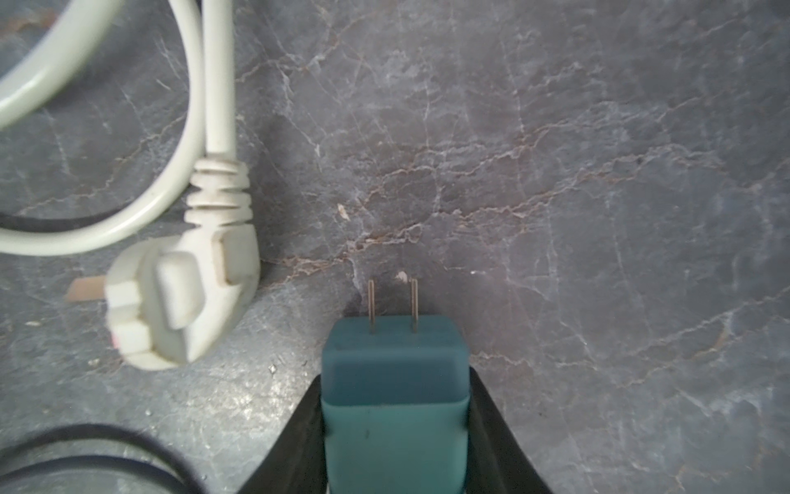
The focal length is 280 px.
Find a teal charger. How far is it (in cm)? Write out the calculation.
Pixel: (393, 362)
Edge pixels: (321, 387), (469, 387)
Size in pixels = 469 - 321 = 148 px
Actual size ≈ 4.0 cm
Depth = focal length * actual size / size in pixels = 280 * 4.0 / 148 = 7.6 cm
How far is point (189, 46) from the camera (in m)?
0.086
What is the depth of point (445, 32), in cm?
9.4
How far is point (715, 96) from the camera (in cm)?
9.7
